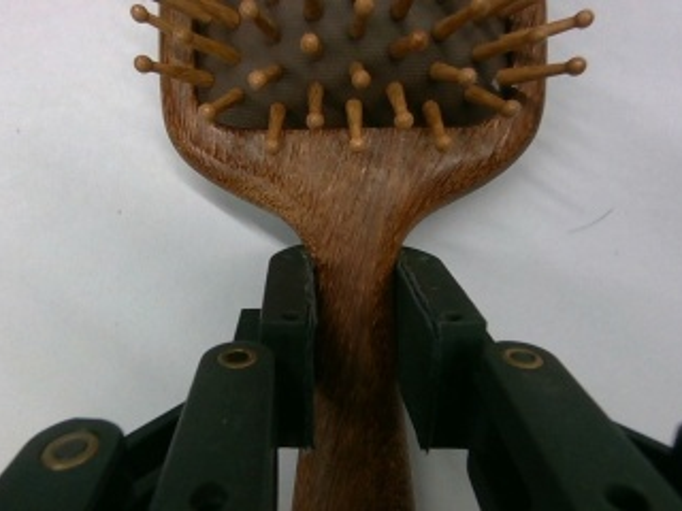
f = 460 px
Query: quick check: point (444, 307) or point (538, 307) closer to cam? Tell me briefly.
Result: Point (444, 307) is closer to the camera.
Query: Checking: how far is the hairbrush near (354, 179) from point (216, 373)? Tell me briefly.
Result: About 4.1 cm apart.
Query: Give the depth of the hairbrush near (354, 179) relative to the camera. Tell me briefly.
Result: Roughly 8.3 cm from the viewpoint.
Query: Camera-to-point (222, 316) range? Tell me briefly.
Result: 11.3 cm.
